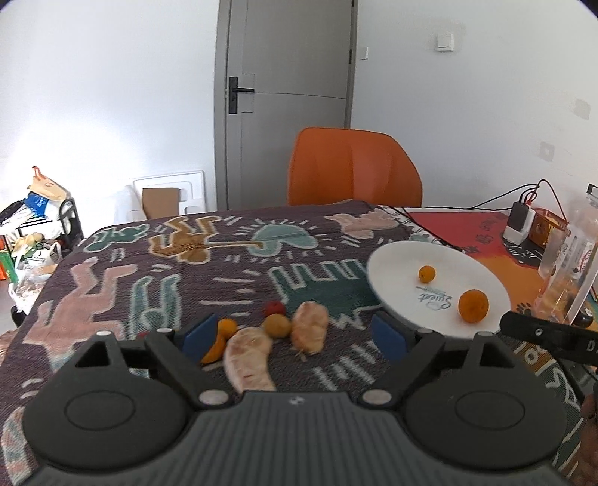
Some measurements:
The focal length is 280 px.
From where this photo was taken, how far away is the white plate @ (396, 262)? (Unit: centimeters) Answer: 38.4 cm
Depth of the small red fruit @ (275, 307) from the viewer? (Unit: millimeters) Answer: 301 mm
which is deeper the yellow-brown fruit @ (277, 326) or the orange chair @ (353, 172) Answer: the orange chair
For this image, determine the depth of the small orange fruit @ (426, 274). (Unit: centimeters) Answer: 36.1 cm
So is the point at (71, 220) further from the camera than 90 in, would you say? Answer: no
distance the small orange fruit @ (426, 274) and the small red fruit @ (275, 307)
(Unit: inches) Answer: 8.6 in
